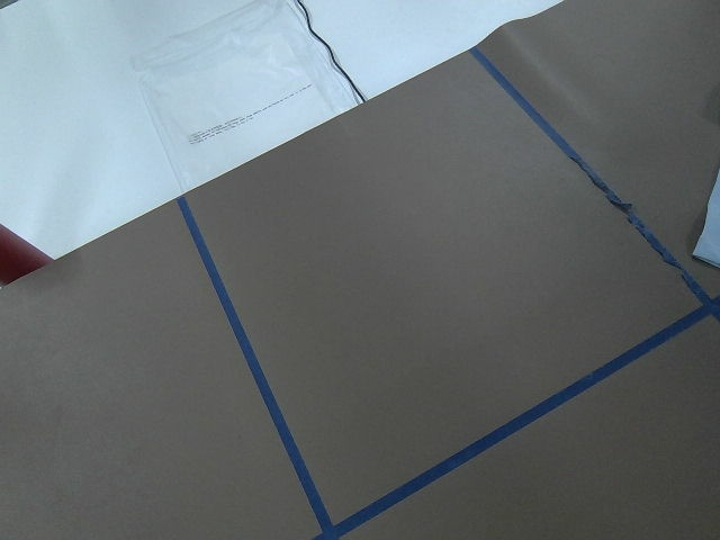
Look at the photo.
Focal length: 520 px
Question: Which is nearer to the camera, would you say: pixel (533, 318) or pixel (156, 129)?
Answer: pixel (533, 318)

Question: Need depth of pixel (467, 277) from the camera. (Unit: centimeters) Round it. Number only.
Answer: 53

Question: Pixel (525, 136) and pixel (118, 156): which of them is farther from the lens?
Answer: pixel (118, 156)

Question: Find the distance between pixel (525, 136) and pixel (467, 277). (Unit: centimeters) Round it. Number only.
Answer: 19

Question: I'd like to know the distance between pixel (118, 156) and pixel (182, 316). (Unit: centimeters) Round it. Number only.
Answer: 37

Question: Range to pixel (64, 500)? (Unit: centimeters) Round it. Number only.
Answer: 49

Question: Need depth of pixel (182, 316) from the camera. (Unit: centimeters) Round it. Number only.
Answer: 55

